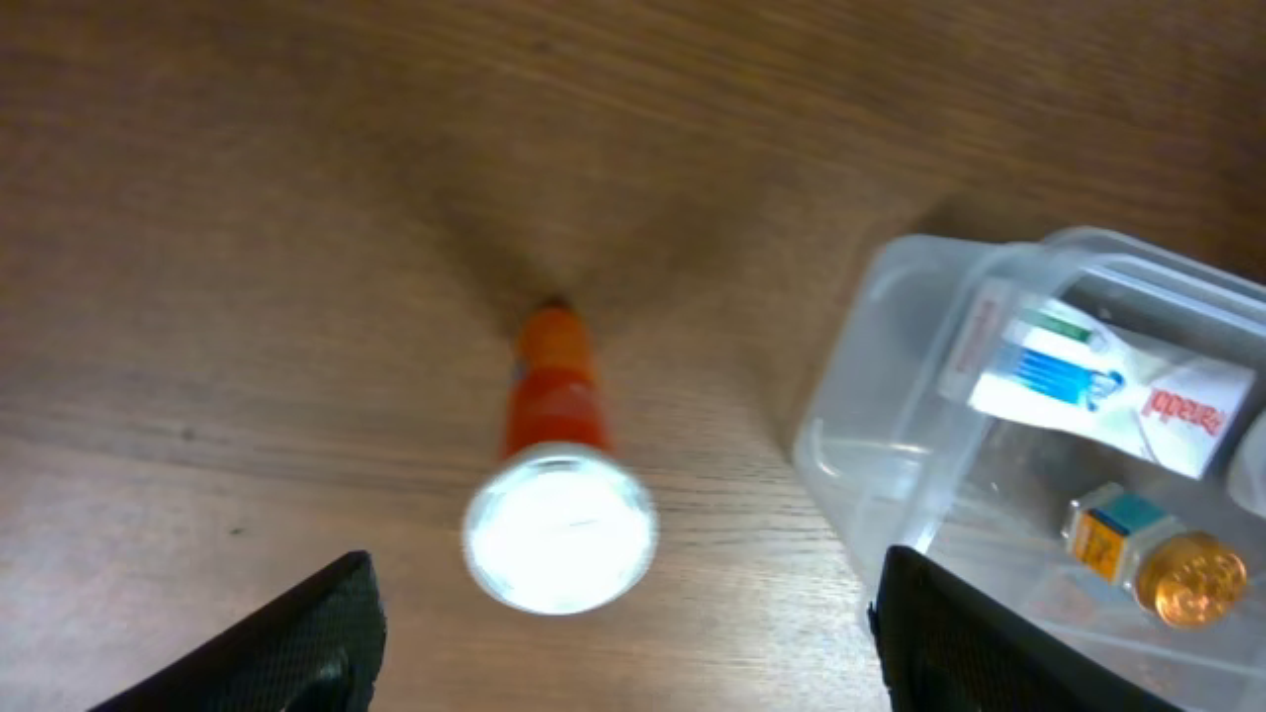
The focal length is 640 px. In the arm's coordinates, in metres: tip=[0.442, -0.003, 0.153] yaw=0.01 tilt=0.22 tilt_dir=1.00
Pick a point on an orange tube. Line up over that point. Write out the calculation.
Orange tube: at (556, 414)
Going straight down, the gripper lands at: (612, 503)
Offset right in the image ≈ -0.010 m
Offset up in the image ≈ 0.007 m
Image right, in the arm's axes = (cos(yaw), sin(yaw)) = (cos(0.01), sin(0.01)) = (1.000, 0.010)
Image up, in the arm's axes = (-sin(yaw), cos(yaw)) = (-0.010, 1.000)
Move = offset right · image right + offset up · image up = -0.010 · (1.000, 0.010) + 0.007 · (-0.010, 1.000) = (-0.010, 0.007) m
Target = tip + move = (0.442, -0.003) + (-0.010, 0.007) = (0.432, 0.004) m
Length of the move = √((-0.010)² + 0.007²) = 0.012 m
Lined up before the move (within 0.02 m)? 0.012 < 0.02, so yes
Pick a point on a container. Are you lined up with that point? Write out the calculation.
Container: at (934, 477)
Going straight down, the gripper lands at: (612, 503)
Offset right in the image ≈ 0.093 m
Offset up in the image ≈ -0.020 m (measured in the arm's xy plane; from this camera angle, the point appears above the landing spot)
Image right, in the arm's axes = (cos(yaw), sin(yaw)) = (cos(0.01), sin(0.01)) = (1.000, 0.010)
Image up, in the arm's axes = (-sin(yaw), cos(yaw)) = (-0.010, 1.000)
Move = offset right · image right + offset up · image up = 0.093 · (1.000, 0.010) + (-0.020) · (-0.010, 1.000) = (0.093, -0.019) m
Target = tip + move = (0.442, -0.003) + (0.093, -0.019) = (0.535, -0.022) m
Length of the move = √(0.093² + (-0.019)²) = 0.095 m
Lined up (within 0.02 m)? 0.095 ≥ 0.02, so no
